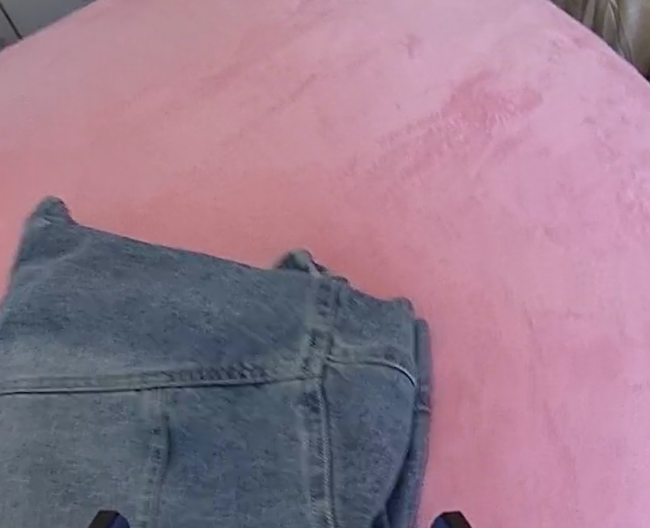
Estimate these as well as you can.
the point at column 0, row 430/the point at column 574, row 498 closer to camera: The point at column 574, row 498
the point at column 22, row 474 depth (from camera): 24.1 centimeters
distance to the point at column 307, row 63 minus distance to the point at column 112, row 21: -39.5 centimeters
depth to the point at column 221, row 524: 22.2 centimeters
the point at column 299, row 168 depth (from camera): 42.9 centimeters
